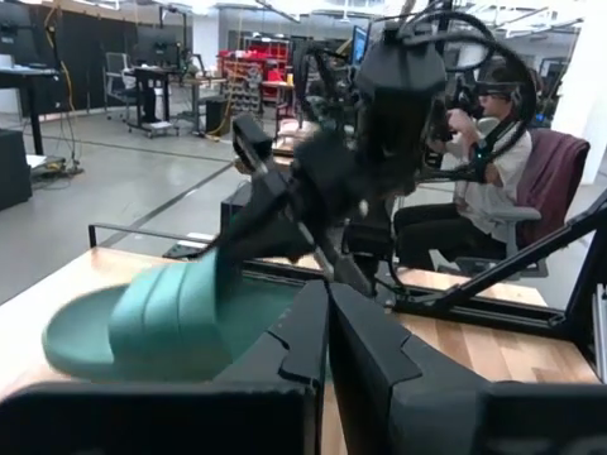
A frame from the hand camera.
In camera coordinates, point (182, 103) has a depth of 19.5 ft.
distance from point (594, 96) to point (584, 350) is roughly 14.2 ft
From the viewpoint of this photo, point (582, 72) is 13.5 ft away.
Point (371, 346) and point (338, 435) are 1.5 ft apart.
